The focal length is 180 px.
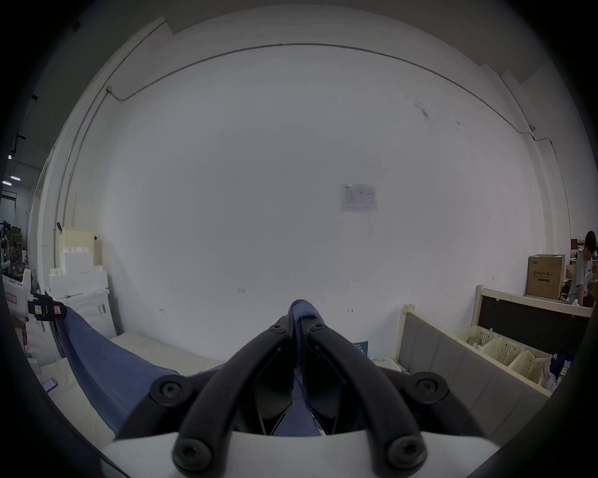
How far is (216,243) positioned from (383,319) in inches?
42.73

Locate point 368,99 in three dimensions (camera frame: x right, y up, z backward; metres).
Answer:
(0.519, 1.049, -0.982)

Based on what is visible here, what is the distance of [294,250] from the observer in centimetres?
94.4

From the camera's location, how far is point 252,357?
0.061 m

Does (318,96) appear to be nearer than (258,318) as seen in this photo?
No

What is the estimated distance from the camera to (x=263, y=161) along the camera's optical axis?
96.7 centimetres

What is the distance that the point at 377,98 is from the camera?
98.2 centimetres

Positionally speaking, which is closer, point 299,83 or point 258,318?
point 258,318

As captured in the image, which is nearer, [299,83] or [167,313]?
[167,313]

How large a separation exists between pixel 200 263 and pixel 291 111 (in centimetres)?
113.4

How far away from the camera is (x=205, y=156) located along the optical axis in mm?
971

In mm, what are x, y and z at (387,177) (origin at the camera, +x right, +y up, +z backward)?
(543, 378, -957)

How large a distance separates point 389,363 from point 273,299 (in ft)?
2.533

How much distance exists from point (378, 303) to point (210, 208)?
3.740 ft

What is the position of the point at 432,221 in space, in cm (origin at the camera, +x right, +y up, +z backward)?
(86.6, 12.0, -94.2)

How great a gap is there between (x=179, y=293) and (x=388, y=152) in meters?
1.618

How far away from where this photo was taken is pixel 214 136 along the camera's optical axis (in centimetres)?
97.6

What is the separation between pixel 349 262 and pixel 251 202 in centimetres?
63.9

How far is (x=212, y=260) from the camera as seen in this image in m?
0.943

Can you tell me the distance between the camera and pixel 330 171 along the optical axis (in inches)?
37.89

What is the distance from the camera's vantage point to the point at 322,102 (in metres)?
0.982
